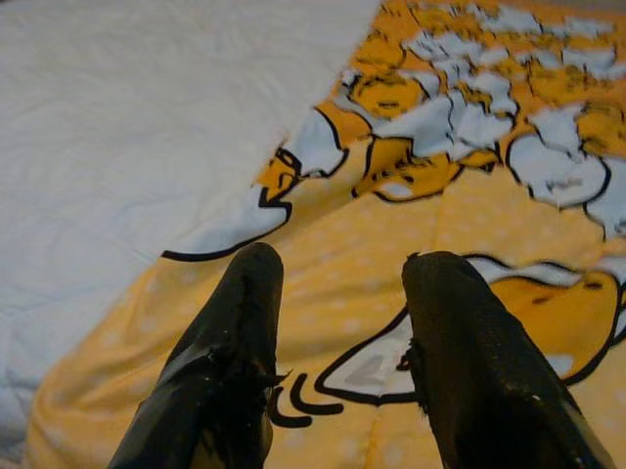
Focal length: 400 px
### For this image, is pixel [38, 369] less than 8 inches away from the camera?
No

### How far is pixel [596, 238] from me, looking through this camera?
Its depth is about 357 millimetres.

